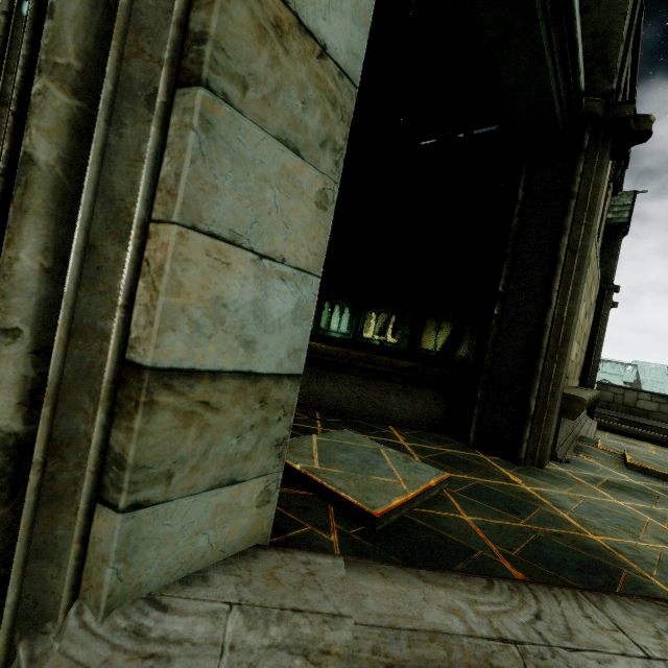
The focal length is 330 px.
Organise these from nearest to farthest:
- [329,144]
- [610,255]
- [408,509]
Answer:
[329,144] → [408,509] → [610,255]

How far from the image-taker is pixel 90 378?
0.75 meters

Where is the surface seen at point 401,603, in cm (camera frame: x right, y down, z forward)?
(18, 73, 90)

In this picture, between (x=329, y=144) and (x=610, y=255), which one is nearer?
(x=329, y=144)

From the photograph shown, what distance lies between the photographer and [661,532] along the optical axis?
2.58 metres

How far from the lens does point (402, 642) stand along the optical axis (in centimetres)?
79

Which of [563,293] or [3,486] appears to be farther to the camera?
[563,293]

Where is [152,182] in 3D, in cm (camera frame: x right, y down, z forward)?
(-39, -33, 72)

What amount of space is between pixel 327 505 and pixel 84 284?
1800 millimetres

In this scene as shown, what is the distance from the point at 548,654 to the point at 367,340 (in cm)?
2115

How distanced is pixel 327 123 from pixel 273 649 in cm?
135

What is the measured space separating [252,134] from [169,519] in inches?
37.2

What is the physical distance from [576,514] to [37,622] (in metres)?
3.28

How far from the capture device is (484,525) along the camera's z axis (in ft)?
7.07

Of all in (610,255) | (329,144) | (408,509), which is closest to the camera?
(329,144)

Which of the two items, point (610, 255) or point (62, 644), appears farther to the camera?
point (610, 255)

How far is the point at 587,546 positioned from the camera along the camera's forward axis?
2.14m

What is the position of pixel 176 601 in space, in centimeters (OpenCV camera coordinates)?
(-37, 62, 78)

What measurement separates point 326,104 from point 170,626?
4.49 feet

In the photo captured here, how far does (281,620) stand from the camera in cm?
78

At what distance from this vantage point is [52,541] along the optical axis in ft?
2.45

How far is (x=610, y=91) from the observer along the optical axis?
346cm

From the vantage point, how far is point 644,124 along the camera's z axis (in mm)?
3529
